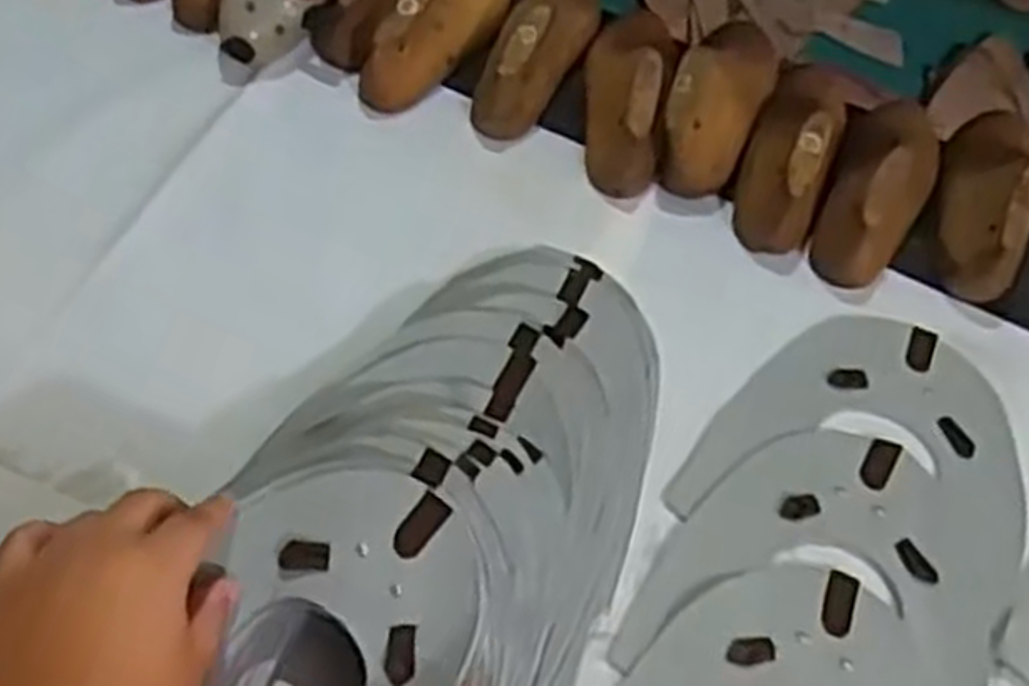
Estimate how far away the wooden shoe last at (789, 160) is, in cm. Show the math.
Edge pixels: (820, 67), (755, 253)
True span: about 11.0 cm
Apparent span = sqrt((820 - 755)^2 + (253 - 67)^2) = 197 px
Focal length: about 1160 px
Depth = focal length * true span / apparent span = 1160 * 11.0 / 197 = 64.8 cm
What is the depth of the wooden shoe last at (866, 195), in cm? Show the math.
Edge pixels: (908, 99), (845, 288)
True span: about 10.9 cm
Apparent span = sqrt((908 - 845)^2 + (288 - 99)^2) = 199 px
Depth = focal length * true span / apparent span = 1160 * 10.9 / 199 = 63.5 cm
